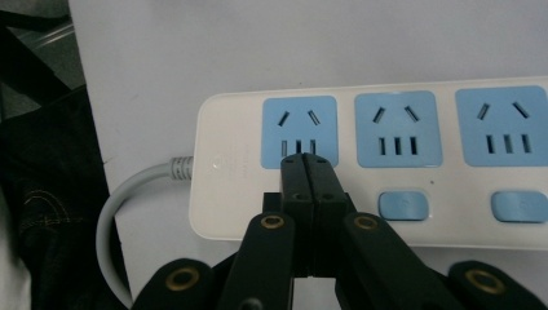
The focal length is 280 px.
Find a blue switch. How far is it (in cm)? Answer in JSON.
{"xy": [518, 207], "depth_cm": 10.5}
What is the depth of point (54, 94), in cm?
45.1
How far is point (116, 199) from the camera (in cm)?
16.1
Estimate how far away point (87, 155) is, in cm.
30.5
